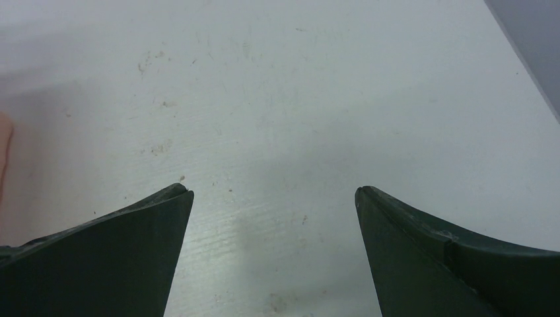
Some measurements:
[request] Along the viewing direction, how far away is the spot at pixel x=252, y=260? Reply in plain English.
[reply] From the viewpoint of this photo, the spot at pixel x=252, y=260 is 0.21 metres away.
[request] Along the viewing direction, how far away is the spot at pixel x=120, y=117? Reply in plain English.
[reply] From the viewpoint of this photo, the spot at pixel x=120, y=117 is 0.26 metres away.
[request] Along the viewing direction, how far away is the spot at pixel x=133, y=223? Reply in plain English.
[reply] From the viewpoint of this photo, the spot at pixel x=133, y=223 is 0.09 metres away.
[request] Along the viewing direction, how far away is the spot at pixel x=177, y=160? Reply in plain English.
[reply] From the viewpoint of this photo, the spot at pixel x=177, y=160 is 0.24 metres away.
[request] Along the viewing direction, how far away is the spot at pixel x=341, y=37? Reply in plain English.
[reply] From the viewpoint of this photo, the spot at pixel x=341, y=37 is 0.27 metres away.
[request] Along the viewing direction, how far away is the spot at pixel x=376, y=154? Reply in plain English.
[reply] From the viewpoint of this photo, the spot at pixel x=376, y=154 is 0.23 metres away.
